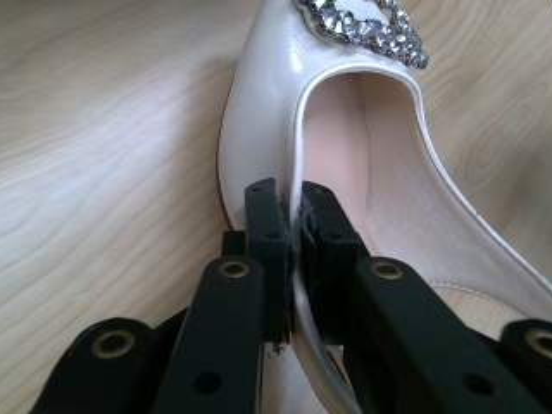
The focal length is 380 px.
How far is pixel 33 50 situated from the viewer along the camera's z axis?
0.449ft

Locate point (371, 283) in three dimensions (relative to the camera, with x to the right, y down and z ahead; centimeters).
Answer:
(1.8, 1.4, 7.2)

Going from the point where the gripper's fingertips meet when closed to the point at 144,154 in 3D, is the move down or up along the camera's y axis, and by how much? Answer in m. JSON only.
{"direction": "up", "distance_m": 0.024}

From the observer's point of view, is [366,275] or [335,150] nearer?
[366,275]

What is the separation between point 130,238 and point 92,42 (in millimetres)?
84

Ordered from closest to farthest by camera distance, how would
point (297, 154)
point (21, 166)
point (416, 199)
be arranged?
1. point (297, 154)
2. point (21, 166)
3. point (416, 199)

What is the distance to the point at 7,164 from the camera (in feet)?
0.410

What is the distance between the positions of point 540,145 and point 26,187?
366 millimetres

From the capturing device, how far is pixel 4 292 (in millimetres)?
117

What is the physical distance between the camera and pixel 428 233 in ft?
0.551

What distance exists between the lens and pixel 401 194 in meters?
0.175

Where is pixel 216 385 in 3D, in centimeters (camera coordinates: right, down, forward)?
(-0.8, 2.5, 5.1)

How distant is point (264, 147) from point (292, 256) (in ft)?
0.157

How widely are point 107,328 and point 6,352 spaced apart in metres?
0.084

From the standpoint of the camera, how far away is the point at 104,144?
0.144 m

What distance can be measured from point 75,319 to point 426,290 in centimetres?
11.6

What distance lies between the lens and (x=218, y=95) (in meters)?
0.175

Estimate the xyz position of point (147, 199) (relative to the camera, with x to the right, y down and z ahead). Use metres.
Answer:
(-0.052, -0.003, 0.148)

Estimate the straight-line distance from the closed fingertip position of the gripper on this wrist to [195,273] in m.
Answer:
0.059

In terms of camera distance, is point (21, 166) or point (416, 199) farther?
point (416, 199)

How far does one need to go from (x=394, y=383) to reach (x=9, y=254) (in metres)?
0.124

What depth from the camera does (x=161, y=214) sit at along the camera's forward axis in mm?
150

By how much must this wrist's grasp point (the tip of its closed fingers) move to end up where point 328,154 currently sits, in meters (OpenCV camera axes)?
(0.023, -0.027, 0.068)

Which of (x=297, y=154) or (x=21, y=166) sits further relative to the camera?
(x=21, y=166)

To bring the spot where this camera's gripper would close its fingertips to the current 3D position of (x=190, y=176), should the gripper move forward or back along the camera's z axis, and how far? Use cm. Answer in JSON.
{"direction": "forward", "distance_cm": 4.8}

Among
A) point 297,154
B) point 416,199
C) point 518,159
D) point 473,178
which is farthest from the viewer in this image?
point 518,159

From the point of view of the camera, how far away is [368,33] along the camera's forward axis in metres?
0.137
